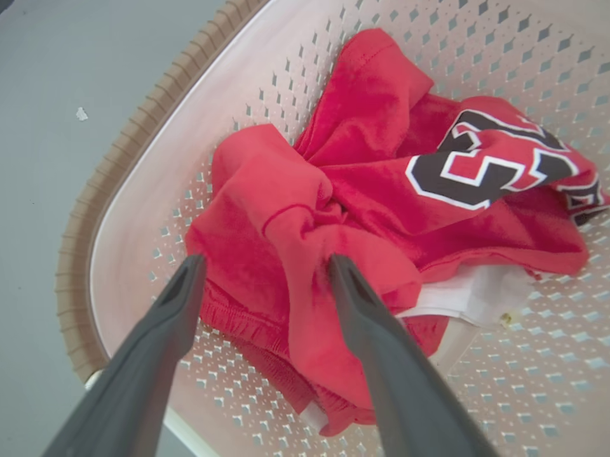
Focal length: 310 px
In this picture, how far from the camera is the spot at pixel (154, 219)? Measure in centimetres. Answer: about 14.6 cm
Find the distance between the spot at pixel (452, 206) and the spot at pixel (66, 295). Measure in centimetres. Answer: about 18.6 cm
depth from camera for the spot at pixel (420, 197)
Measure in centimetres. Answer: about 17.9 cm
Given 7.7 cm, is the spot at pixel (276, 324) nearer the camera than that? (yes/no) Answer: no
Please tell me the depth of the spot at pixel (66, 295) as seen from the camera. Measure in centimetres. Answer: about 10.8 cm
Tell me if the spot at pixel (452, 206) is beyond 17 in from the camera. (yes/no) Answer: no
